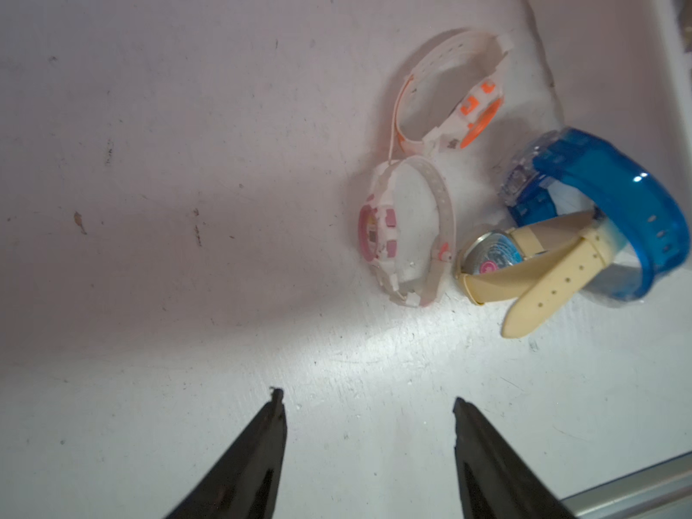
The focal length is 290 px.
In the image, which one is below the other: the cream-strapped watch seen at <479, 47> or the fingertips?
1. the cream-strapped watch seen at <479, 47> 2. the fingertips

2

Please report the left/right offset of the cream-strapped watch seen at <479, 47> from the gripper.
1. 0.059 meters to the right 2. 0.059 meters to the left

1

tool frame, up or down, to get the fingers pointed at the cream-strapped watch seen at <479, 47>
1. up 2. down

1

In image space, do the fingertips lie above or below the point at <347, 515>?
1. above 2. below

1

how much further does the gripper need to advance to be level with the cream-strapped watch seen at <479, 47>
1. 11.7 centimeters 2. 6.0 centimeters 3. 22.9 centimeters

1

